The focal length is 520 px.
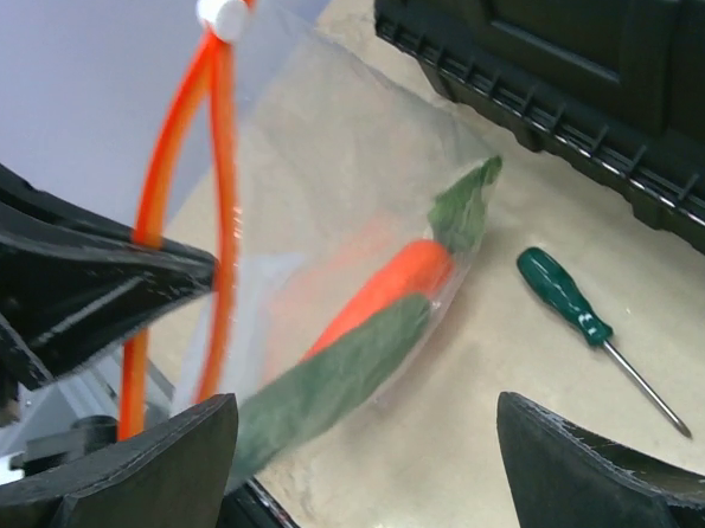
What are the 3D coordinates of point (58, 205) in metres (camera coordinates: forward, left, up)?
(0.204, 0.115, 0.023)

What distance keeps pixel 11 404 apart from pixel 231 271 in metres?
0.098

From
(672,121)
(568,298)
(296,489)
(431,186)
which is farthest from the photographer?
(431,186)

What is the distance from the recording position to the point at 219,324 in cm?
24.4

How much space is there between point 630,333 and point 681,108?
16.7cm

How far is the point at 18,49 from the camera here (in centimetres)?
47.9

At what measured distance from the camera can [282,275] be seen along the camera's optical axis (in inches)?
20.25

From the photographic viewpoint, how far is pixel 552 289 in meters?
0.362

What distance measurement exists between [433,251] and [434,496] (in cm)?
17.8

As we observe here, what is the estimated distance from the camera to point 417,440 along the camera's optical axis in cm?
38.7

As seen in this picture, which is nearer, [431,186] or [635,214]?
[635,214]

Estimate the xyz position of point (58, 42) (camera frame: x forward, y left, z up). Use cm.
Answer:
(49.9, 27.9, 21.1)

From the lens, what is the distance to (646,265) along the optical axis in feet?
1.176

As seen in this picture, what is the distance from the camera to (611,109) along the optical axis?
0.276 metres

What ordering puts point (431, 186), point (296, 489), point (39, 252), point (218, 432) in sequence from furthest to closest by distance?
1. point (431, 186)
2. point (296, 489)
3. point (39, 252)
4. point (218, 432)

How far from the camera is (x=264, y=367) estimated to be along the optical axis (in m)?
0.479

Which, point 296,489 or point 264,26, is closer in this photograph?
point 296,489

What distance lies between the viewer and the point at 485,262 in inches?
16.48

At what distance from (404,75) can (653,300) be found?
13.26 inches

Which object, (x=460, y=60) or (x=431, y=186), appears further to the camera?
(x=431, y=186)

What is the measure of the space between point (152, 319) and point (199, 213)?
0.407 meters

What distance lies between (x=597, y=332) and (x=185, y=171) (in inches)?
19.70

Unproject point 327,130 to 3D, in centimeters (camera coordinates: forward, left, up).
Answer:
(56.7, 2.7, 14.5)
